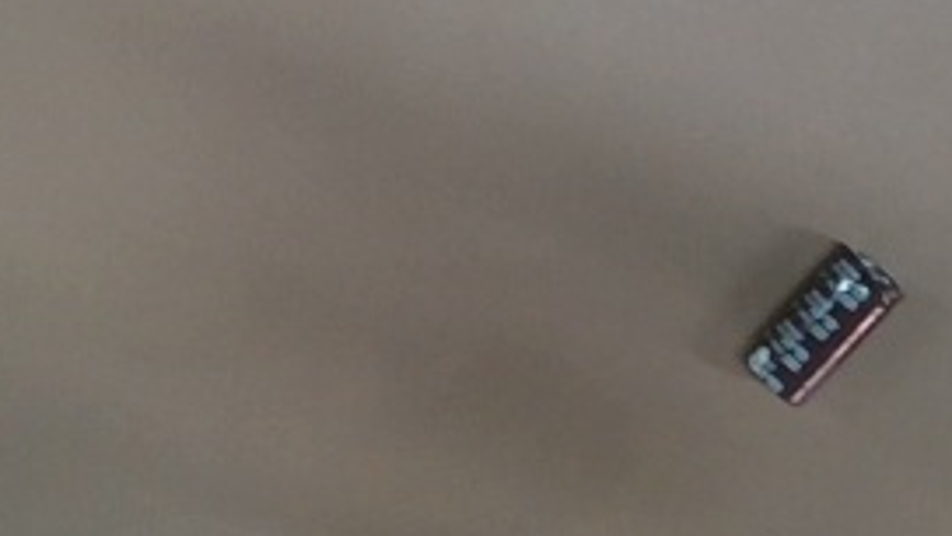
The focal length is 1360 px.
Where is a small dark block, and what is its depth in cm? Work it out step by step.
Position in the image: (848, 292)
Edge pixels: (766, 383), (875, 264)
Span in the image = √((875 - 766)² + (383 - 264)²) = 161 px
Actual span ≈ 6.5 cm
Depth = focal length × actual span / span in the image = 1360 × 6.5 / 161 = 54.9 cm
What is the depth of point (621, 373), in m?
0.564
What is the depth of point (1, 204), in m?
0.578
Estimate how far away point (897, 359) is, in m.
0.551
